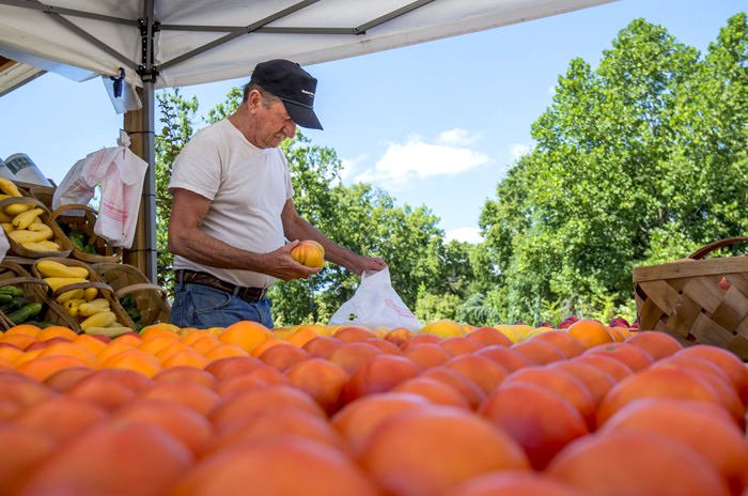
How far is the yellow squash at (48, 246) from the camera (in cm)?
380.0
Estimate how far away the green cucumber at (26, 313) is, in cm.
309.6
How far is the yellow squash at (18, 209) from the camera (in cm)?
386.5
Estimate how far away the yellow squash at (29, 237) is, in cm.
369.5
